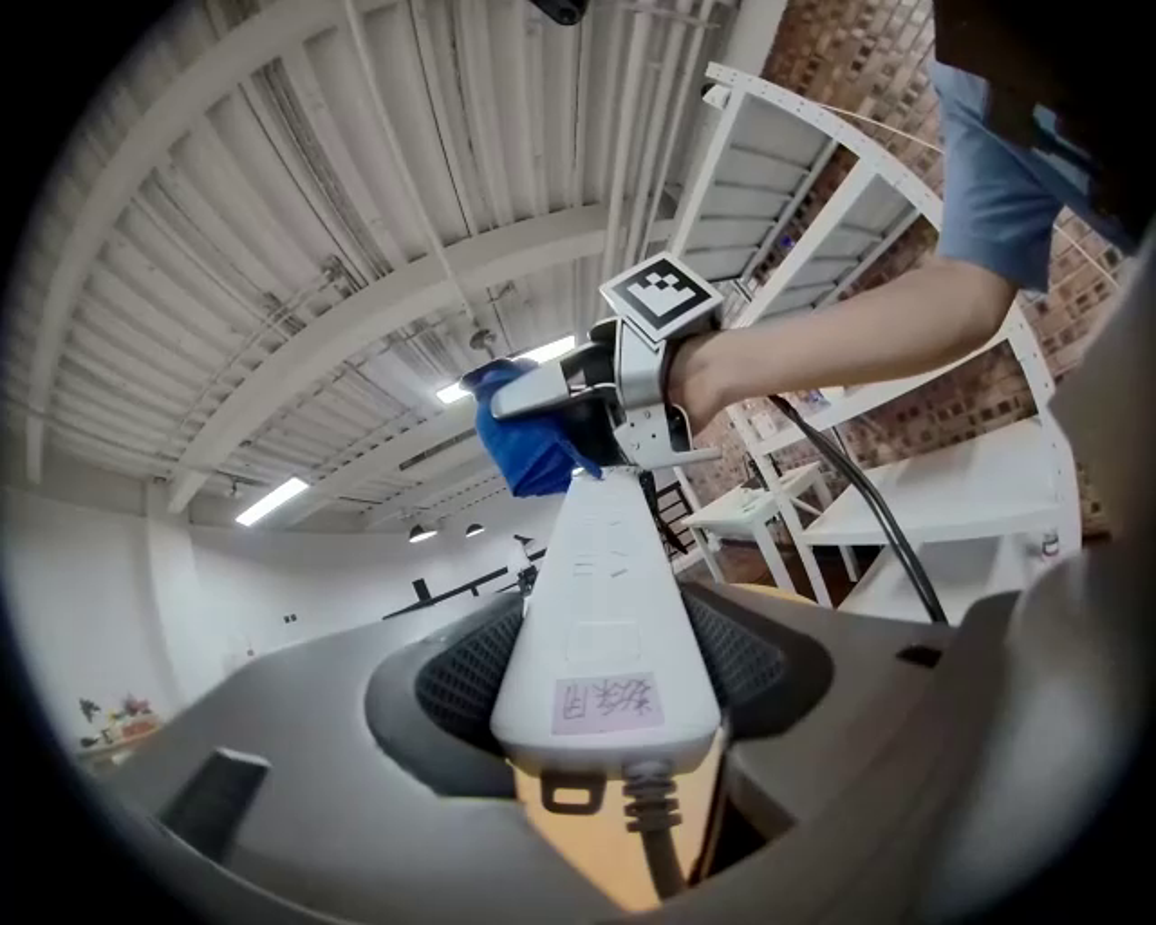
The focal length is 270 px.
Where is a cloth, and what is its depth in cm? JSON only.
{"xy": [535, 457], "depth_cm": 20.0}
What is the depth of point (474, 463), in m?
3.946
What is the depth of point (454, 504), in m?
4.275
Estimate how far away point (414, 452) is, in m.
2.859
